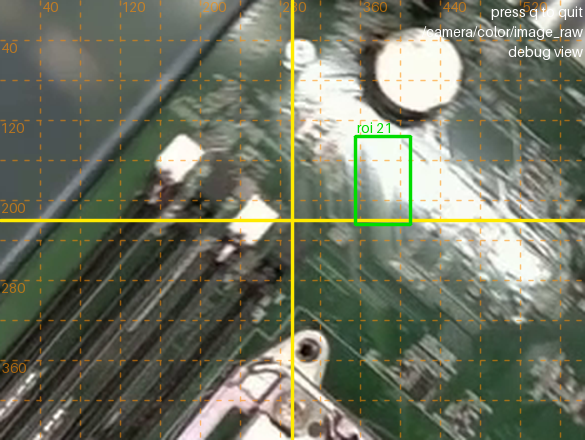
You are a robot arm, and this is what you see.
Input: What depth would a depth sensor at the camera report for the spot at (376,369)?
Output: Around 186 millimetres.
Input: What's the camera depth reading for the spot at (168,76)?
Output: Around 183 millimetres.
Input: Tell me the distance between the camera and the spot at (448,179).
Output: Around 195 millimetres.
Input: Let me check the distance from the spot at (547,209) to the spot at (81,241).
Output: Around 111 millimetres.
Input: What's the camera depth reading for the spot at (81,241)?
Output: Around 179 millimetres.
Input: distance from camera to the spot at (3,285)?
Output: Around 174 millimetres.
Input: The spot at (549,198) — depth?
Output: Around 198 millimetres.
